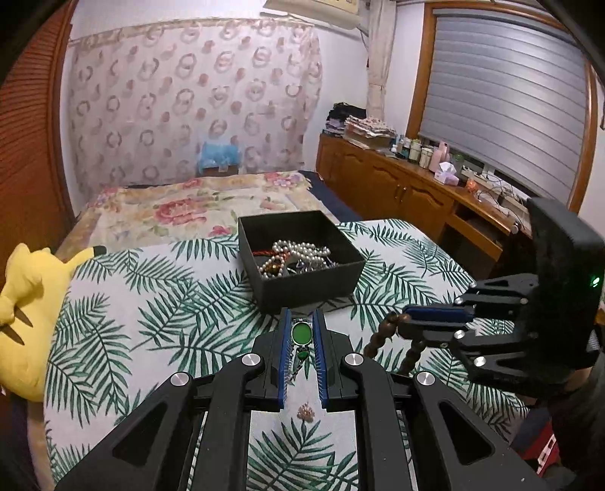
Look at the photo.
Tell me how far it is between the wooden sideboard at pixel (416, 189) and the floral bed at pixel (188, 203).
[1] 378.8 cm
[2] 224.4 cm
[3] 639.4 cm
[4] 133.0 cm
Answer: [4]
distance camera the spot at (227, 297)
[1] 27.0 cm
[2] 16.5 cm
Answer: [1]
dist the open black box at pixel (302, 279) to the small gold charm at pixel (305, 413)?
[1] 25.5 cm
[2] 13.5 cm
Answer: [2]
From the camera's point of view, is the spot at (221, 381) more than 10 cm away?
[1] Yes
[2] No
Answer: [2]
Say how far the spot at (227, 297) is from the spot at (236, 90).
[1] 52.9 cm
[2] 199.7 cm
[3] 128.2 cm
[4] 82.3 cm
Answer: [2]
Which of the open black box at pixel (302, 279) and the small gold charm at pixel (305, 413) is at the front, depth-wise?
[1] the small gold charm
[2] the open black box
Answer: [1]
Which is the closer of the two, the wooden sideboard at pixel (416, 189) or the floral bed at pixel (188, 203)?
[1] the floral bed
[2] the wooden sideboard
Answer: [1]
